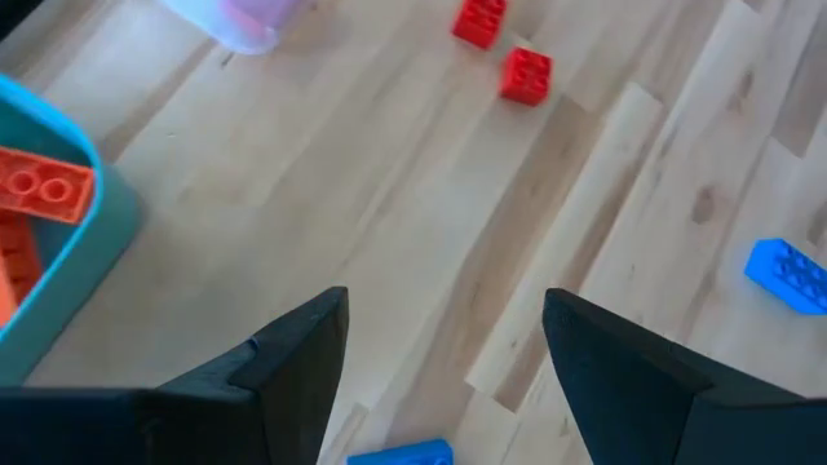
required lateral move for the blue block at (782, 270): Right
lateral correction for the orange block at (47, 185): Left
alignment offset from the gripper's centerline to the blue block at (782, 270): 28.4 centimetres right, then 8.4 centimetres down
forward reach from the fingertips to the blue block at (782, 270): 20.9 centimetres
